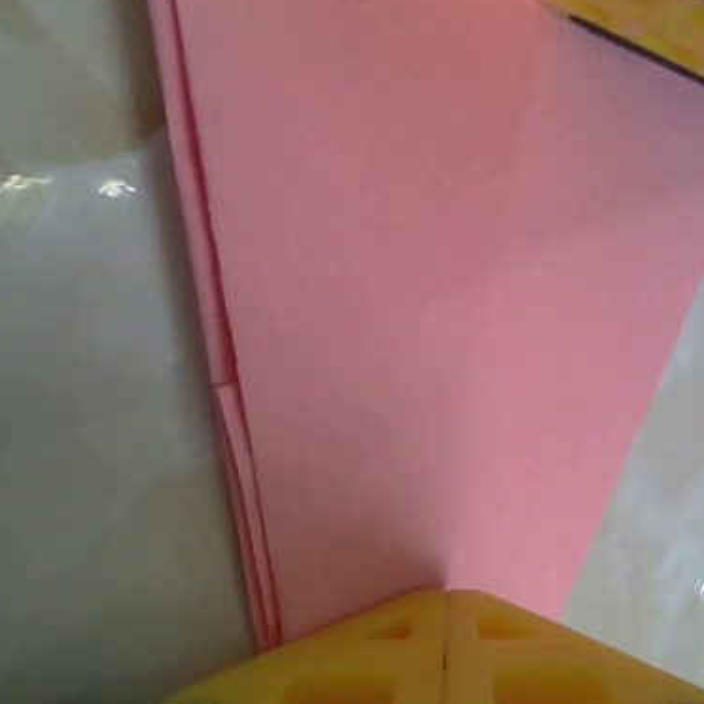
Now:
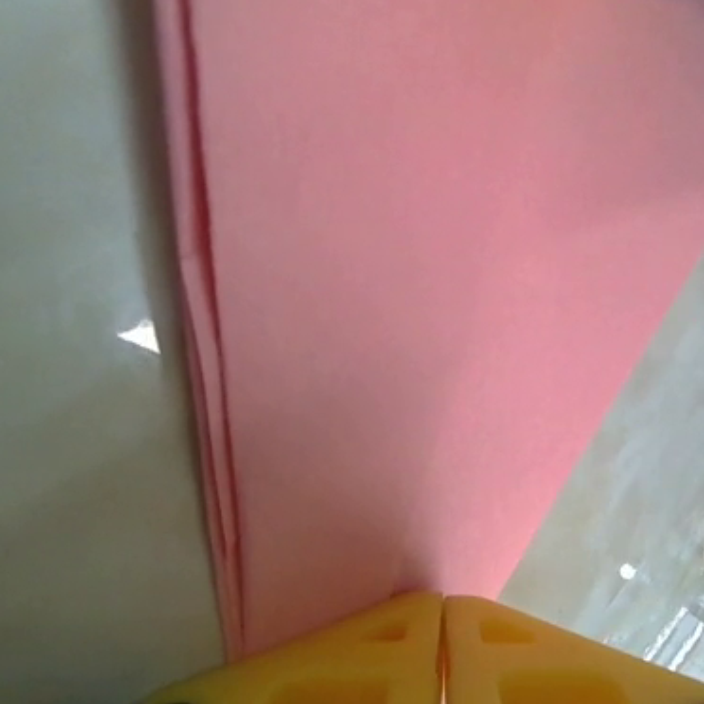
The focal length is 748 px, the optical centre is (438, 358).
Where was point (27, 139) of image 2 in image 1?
[65, 353]
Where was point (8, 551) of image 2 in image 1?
[67, 657]
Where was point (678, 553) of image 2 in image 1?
out of view
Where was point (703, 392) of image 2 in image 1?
out of view
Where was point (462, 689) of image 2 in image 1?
on the gripper
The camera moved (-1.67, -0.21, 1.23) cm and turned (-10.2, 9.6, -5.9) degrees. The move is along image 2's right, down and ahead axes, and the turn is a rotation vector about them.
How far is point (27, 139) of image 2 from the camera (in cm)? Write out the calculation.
Match in image 1: (65, 353)
Lens distortion: small
With the camera's turn undone = (65, 353) rotated by (10.2, -9.6, 5.9) degrees = (-109, 159)
Shift in x = -109 - 27 = -136 px
Pixels from centre = -109 - 438 = -547 px
Depth = (focal length * move right - pixels from centre * move ahead) / shift = (748 * (-1.67) - (-547) * 1.23) / (-136) = (-1249.16 - (-672.81)) / (-136) = -576.35 / (-136) = 4.2 cm
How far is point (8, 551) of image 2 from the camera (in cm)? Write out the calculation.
Match in image 1: (67, 657)
Lens distortion: small
With the camera's turn undone = (67, 657) rotated by (10.2, -9.6, 5.9) degrees = (-105, 487)
Shift in x = -105 - 8 = -113 px
Pixels from centre = -105 - 438 = -543 px
Depth = (focal length * move right - pixels from centre * move ahead) / shift = (748 * (-1.67) - (-543) * 1.23) / (-113) = (-1249.16 - (-667.89)) / (-113) = -581.27 / (-113) = 5.1 cm
